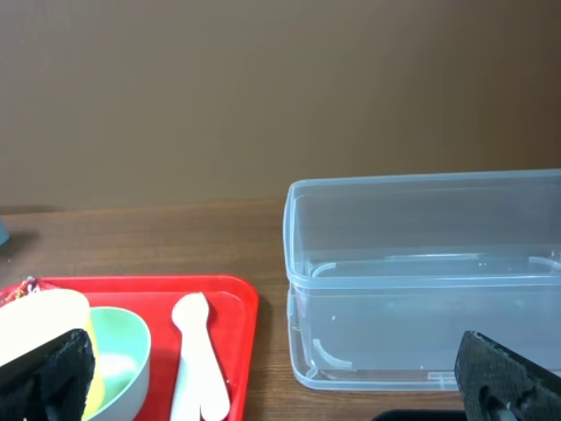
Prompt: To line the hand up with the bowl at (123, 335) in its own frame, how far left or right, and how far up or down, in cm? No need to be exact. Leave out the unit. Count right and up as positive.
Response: (-13, -16)

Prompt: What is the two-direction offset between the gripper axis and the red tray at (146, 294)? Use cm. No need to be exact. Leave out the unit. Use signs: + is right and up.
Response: (-14, -18)

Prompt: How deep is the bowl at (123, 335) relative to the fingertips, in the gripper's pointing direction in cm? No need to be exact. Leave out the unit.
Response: 18

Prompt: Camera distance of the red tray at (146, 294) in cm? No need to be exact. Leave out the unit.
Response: 41

